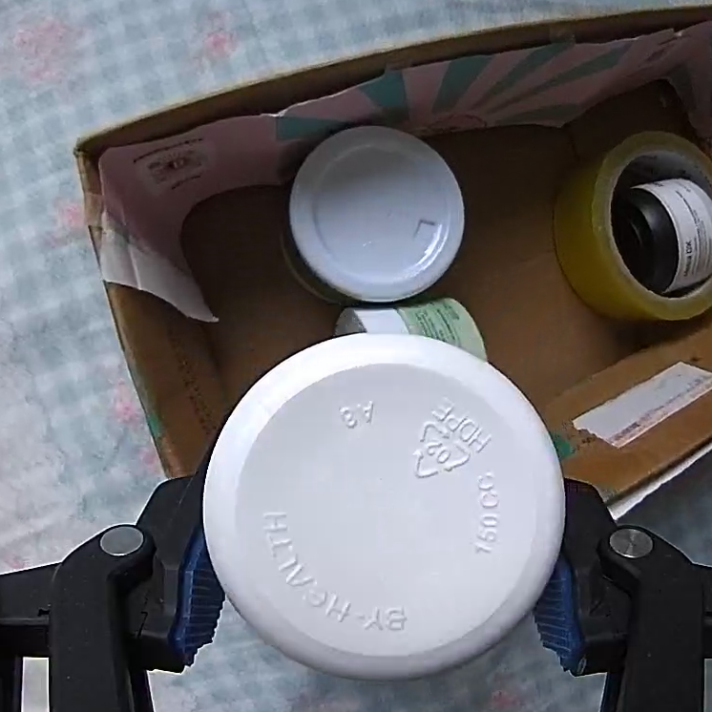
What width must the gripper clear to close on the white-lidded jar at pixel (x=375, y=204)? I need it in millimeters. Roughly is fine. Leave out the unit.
67
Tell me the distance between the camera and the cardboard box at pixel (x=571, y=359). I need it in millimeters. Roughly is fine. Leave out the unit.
281
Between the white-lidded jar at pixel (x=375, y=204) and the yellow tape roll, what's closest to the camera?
white-lidded jar
